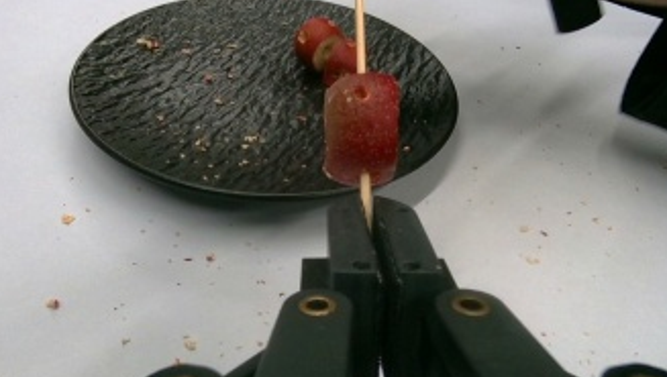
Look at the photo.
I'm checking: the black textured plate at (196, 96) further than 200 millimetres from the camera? yes
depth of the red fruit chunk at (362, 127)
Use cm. ~9.9 centimetres
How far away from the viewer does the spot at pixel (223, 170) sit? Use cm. ~19.3 centimetres
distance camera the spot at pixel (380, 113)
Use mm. ~99 millimetres
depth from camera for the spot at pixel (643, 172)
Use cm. ~25.9 centimetres
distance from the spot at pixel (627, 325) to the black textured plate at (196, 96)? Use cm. ~23.1 centimetres
